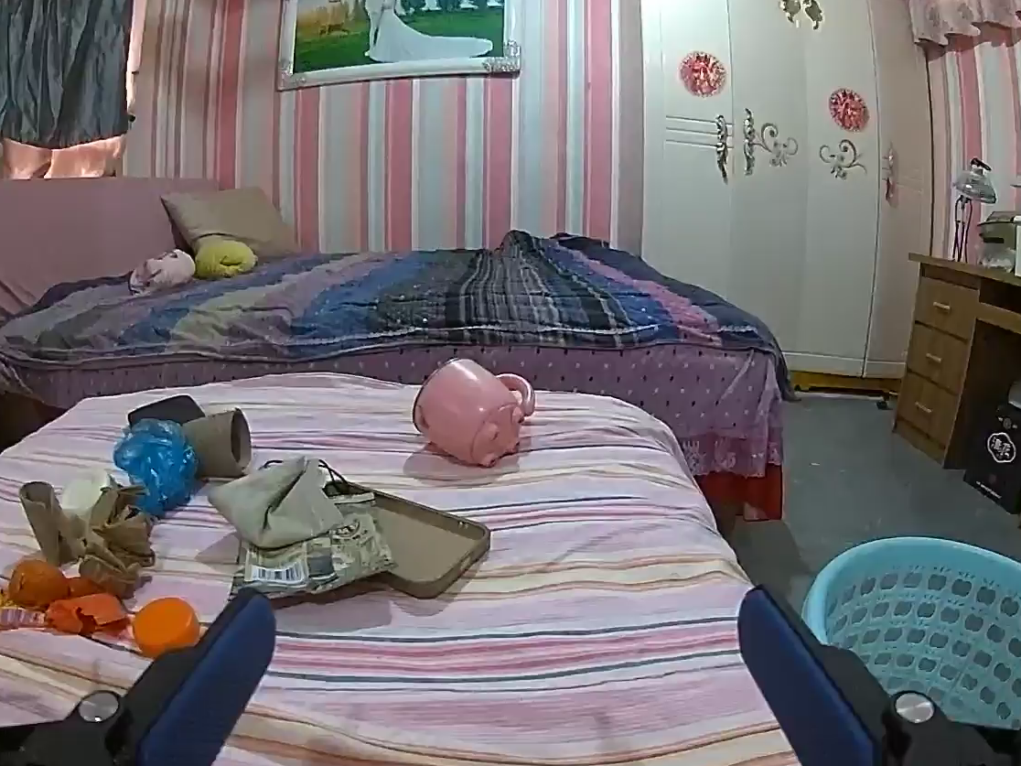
Q1. If a person has spotted the pink piggy toy, is looking leftward in the picture the right advice for finding the brown cardboard tube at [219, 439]?
A1. Yes.

Q2. From the camera's view, the space between the brown cardboard tube and the pink piggy toy lies on which side of the brown cardboard tube, left or right?
A2. Right.

